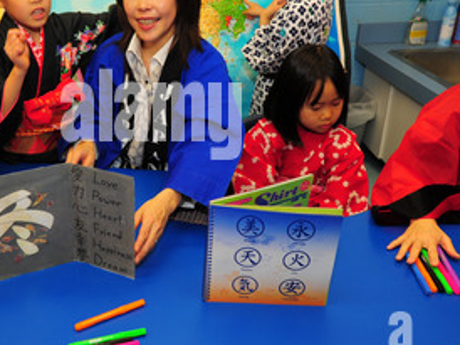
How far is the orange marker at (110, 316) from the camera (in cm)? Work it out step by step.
Edge pixels: (74, 329), (145, 301)
Real size across the view ≈ 14.4 cm
Size in the image = √((145 - 74)² + (329 - 301)²) = 76 px
Focal length ≈ 540 px
Depth = focal length · real size / size in the image = 540 · 14.4 / 76 = 102.3 cm
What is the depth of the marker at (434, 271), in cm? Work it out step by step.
Edge pixels: (421, 251), (446, 293)
Real size across the view ≈ 10.2 cm
Size in the image = √((446 - 421)² + (293 - 251)²) = 49 px
Depth = focal length · real size / size in the image = 540 · 10.2 / 49 = 112.4 cm
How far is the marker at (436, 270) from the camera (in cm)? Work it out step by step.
Edge pixels: (422, 251), (449, 295)
Real size across the view ≈ 10.5 cm
Size in the image = √((449 - 422)² + (295 - 251)²) = 52 px
Depth = focal length · real size / size in the image = 540 · 10.5 / 52 = 109.0 cm
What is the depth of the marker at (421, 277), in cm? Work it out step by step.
Edge pixels: (415, 263), (429, 294)
Real size across the view ≈ 7.2 cm
Size in the image = √((429 - 415)² + (294 - 263)²) = 34 px
Depth = focal length · real size / size in the image = 540 · 7.2 / 34 = 114.4 cm
